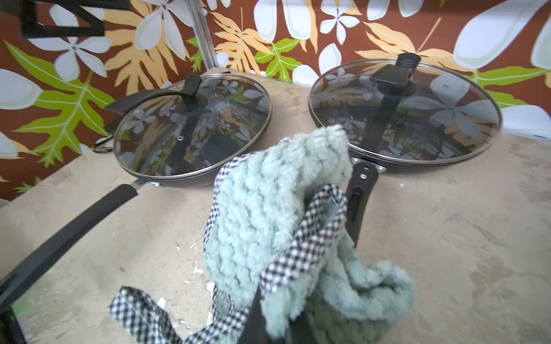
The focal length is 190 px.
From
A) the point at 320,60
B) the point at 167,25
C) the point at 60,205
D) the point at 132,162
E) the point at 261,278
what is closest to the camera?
the point at 261,278

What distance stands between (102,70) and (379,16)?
0.702 metres

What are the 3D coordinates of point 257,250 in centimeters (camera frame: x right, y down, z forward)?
(-0.7, 3.0, 8.0)

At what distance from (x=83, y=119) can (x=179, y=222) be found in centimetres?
43.6

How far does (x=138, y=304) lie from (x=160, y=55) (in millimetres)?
741

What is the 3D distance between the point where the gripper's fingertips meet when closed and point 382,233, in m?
0.269

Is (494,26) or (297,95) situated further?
(297,95)

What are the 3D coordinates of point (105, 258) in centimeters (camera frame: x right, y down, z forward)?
(-28.2, 13.5, 32.2)

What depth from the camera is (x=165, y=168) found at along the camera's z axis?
0.310 meters

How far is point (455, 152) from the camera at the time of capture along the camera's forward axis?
0.272 m

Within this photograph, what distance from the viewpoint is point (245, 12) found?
58.8cm

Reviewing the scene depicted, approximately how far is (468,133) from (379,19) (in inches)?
11.93

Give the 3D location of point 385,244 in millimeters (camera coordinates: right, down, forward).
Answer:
(168, 102, 292)

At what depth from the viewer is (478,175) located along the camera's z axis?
34.8cm

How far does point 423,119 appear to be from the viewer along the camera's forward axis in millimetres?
324

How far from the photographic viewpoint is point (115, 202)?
27.3cm

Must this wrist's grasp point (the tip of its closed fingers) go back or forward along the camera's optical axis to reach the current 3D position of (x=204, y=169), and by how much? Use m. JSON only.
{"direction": "forward", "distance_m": 0.203}

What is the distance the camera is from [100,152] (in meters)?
0.484

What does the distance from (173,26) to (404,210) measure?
80.2cm

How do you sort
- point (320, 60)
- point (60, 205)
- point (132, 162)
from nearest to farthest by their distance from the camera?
1. point (132, 162)
2. point (60, 205)
3. point (320, 60)

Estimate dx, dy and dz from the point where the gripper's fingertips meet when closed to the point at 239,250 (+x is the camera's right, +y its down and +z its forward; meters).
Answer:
(-0.016, -0.017, -0.008)

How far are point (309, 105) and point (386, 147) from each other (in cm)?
15.5

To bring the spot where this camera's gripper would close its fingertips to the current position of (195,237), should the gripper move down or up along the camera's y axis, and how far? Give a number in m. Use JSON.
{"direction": "down", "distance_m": 0.055}

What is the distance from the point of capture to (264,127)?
1.146 feet

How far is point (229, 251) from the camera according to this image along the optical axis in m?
0.091

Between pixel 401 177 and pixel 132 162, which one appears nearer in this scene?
pixel 132 162

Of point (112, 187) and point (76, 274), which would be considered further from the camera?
point (112, 187)
